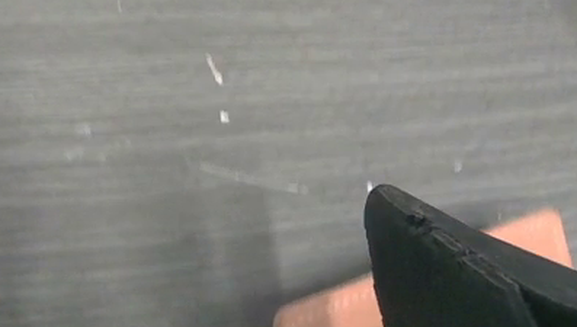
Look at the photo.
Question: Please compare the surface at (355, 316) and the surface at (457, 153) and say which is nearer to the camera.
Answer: surface at (355, 316)

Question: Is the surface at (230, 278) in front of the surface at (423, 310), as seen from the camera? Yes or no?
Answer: No

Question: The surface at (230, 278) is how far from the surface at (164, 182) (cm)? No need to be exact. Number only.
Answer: 4

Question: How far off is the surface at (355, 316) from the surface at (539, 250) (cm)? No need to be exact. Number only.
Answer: 7

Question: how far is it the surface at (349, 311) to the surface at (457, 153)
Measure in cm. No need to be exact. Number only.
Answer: 8

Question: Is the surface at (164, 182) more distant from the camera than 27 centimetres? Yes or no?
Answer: No

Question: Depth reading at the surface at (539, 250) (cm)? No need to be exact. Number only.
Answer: 21

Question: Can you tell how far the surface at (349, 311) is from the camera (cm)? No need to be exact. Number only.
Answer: 19

